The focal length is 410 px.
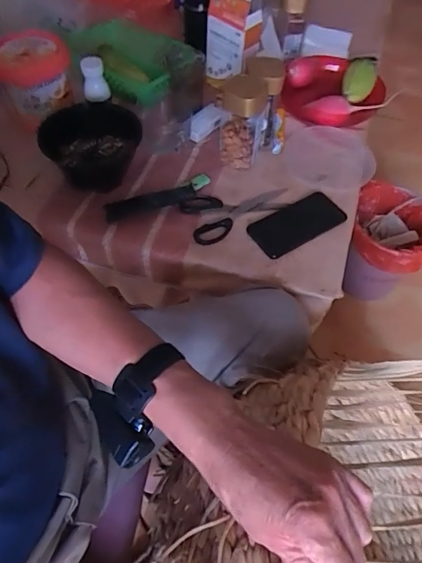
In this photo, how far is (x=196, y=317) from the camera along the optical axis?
557 mm

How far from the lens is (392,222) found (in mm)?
1063

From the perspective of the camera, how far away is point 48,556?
37.9 cm

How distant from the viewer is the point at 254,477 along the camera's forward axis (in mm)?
301

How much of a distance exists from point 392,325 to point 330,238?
517mm

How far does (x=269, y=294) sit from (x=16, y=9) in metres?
0.878

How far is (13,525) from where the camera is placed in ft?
1.109

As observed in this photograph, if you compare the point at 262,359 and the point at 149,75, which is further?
the point at 149,75

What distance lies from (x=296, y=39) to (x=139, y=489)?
94.6 centimetres

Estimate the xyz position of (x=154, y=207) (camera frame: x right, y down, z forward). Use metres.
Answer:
(-0.093, -0.122, 0.677)

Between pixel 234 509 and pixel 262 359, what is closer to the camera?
pixel 234 509

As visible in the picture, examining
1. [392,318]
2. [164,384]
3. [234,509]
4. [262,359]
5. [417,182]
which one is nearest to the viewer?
[234,509]

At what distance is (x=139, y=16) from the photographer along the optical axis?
99.6cm

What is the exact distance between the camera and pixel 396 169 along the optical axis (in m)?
1.385

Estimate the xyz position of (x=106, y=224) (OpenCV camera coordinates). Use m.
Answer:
(-0.169, -0.092, 0.667)

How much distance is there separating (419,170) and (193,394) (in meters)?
1.344

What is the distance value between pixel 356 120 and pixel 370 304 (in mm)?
491

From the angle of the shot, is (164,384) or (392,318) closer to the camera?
(164,384)

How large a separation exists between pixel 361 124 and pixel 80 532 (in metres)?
0.823

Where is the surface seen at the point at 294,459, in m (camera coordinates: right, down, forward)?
(0.063, 0.136, 0.314)

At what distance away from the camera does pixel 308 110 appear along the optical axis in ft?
2.652

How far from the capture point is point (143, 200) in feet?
2.216

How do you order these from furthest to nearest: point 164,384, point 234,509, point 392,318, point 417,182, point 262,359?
1. point 417,182
2. point 392,318
3. point 262,359
4. point 164,384
5. point 234,509
